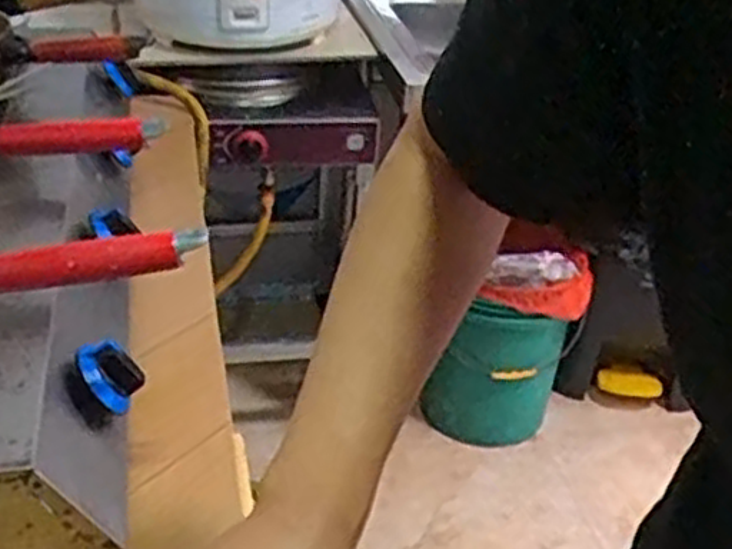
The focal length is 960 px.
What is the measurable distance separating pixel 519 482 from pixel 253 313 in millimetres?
720

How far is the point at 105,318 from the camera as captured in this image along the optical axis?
2.802 ft

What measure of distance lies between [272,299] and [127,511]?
147.0cm

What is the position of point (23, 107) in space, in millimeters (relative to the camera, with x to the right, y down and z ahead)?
(-362, -176, 1012)

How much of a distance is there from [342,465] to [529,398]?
1.481 m

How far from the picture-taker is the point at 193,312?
0.935 meters

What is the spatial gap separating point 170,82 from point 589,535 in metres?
1.062

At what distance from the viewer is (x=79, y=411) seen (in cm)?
70.9

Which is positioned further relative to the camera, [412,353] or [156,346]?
[156,346]

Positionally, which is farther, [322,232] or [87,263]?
[322,232]

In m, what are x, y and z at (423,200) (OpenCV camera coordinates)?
(0.029, -0.037, 0.479)

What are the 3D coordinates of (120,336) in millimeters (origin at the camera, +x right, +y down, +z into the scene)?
(-224, 57, 879)

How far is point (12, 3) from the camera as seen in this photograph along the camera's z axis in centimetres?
118.8

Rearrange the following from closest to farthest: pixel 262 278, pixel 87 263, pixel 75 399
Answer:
pixel 87 263 → pixel 75 399 → pixel 262 278

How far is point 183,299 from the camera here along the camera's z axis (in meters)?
0.932

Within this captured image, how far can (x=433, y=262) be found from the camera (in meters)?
0.479

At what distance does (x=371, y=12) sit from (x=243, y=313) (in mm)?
748

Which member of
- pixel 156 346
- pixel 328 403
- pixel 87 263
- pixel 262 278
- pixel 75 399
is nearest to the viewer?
pixel 328 403

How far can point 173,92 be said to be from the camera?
1437mm

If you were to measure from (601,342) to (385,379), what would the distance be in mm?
1632

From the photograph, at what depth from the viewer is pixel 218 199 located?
158.2cm

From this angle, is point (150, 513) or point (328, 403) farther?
point (150, 513)

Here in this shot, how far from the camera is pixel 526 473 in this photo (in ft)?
6.079
